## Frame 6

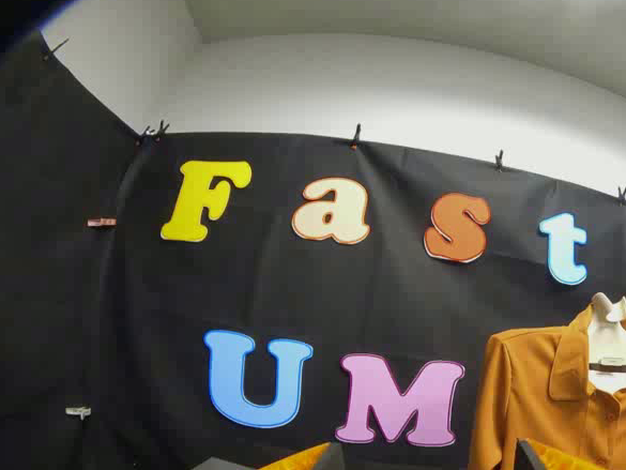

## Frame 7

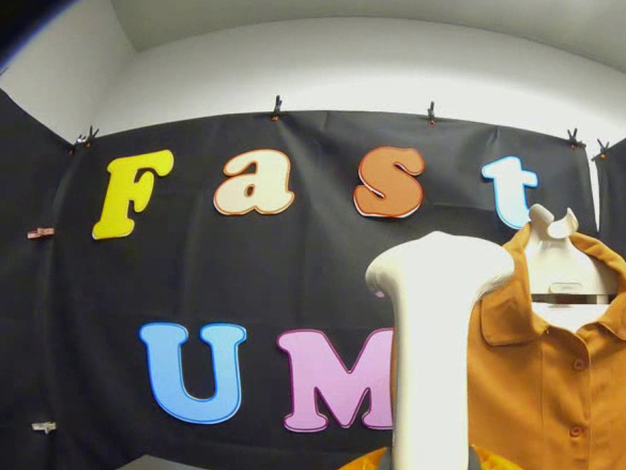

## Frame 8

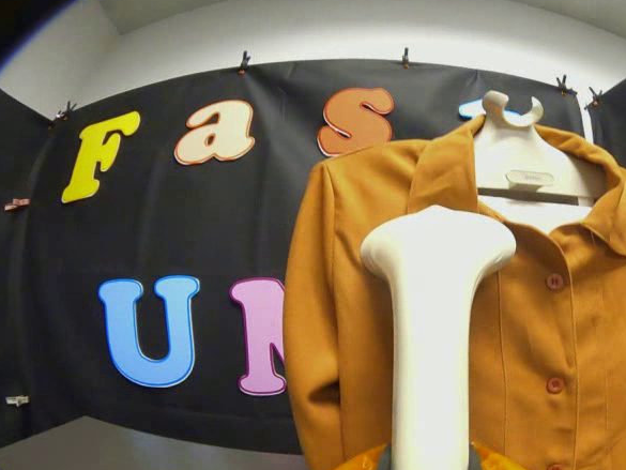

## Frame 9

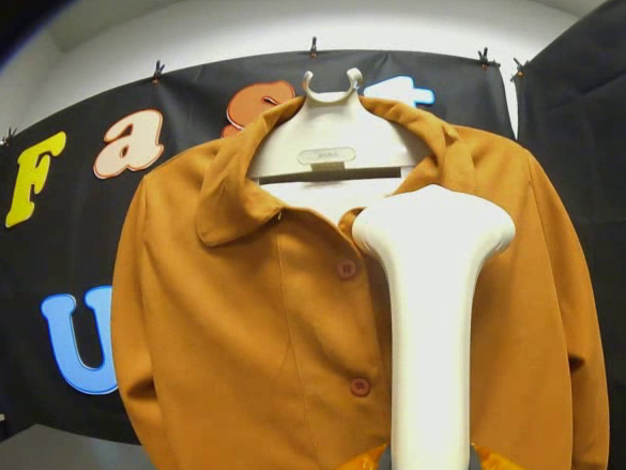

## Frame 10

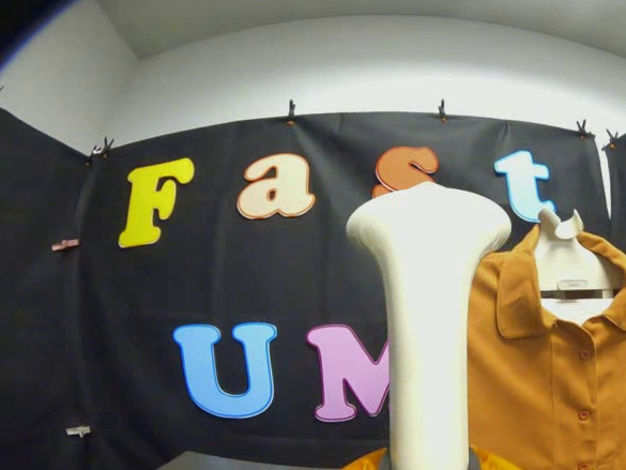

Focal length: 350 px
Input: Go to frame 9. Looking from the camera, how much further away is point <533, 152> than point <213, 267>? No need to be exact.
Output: 60 centimetres.
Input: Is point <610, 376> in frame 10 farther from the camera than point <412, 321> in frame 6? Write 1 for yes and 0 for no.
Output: 0
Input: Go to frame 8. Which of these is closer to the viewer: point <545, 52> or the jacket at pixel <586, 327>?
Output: The jacket at pixel <586, 327>.
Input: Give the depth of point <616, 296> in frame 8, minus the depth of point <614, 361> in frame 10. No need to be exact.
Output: -8 centimetres.
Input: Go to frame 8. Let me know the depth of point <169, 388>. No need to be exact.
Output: 78 centimetres.
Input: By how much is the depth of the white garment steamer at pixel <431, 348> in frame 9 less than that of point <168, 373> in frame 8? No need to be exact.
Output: 67 centimetres.
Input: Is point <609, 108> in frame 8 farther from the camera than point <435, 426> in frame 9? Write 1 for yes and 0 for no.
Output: 1
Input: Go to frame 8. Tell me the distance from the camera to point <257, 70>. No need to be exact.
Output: 101 centimetres.
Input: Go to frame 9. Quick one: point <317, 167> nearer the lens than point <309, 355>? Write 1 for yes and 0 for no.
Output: 0
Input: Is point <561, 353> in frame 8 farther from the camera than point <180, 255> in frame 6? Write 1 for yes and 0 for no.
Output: 0
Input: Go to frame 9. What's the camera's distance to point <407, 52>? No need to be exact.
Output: 102 centimetres.
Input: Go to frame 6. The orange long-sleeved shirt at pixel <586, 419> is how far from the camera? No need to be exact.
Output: 31 centimetres.
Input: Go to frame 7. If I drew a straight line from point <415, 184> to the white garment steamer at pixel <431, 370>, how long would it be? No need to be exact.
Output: 95 centimetres.
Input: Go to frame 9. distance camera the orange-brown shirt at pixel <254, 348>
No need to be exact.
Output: 25 centimetres.
